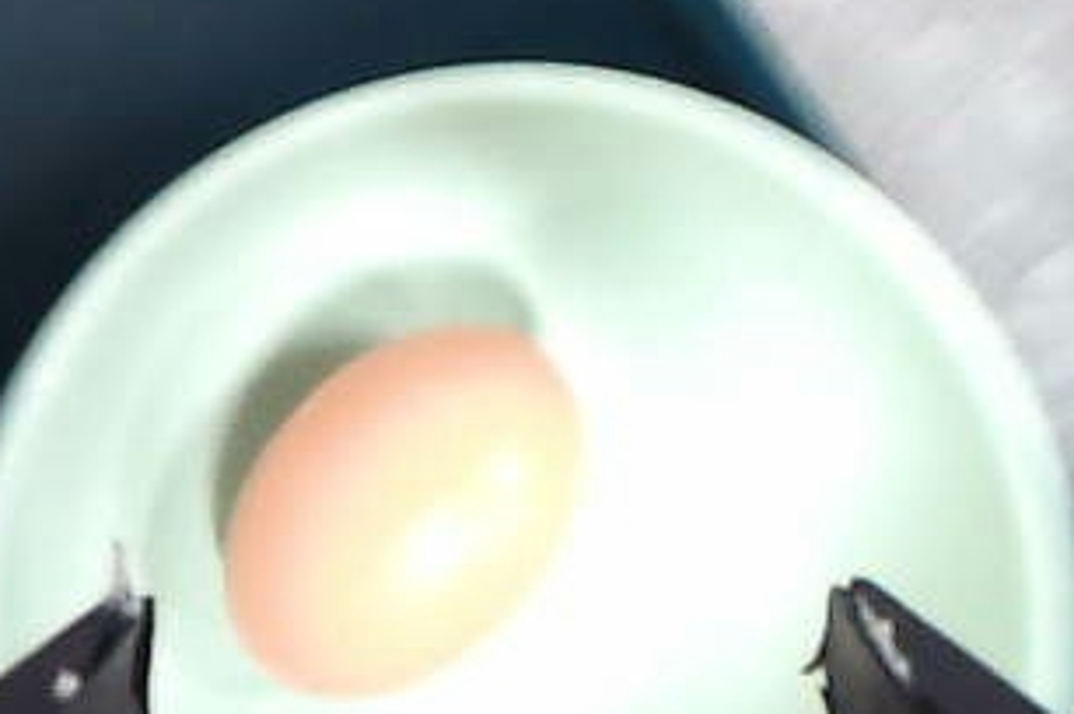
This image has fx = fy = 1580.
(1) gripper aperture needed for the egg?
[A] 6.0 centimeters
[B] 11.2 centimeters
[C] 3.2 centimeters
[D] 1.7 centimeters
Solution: A
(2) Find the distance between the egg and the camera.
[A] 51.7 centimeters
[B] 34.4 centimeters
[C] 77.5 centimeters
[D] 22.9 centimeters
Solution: D
